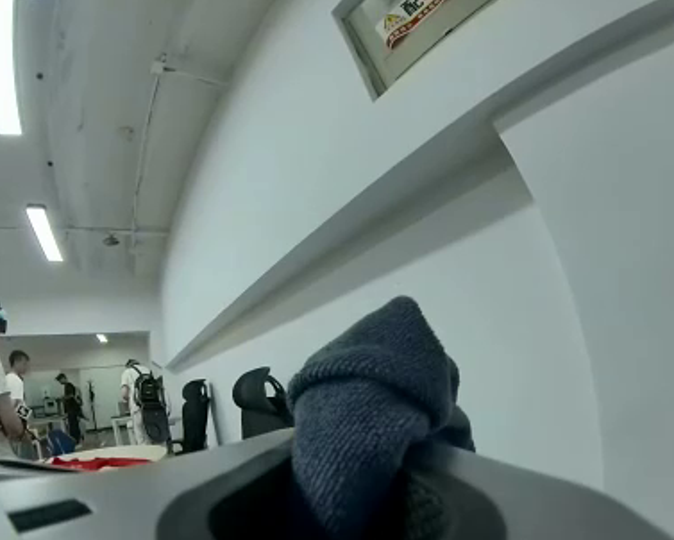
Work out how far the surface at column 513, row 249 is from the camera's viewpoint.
Roughly 19.8 in from the viewpoint.

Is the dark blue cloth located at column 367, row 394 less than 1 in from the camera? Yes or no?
no

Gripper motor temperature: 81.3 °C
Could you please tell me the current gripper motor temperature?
The gripper motor temperature is 81.3 °C.

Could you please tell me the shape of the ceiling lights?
Long and rectangular

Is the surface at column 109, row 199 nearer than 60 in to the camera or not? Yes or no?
no

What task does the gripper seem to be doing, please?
Handling a piece of fabric

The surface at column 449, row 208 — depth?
Depth: 24.4 in.

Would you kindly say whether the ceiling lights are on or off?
The ceiling lights are on.

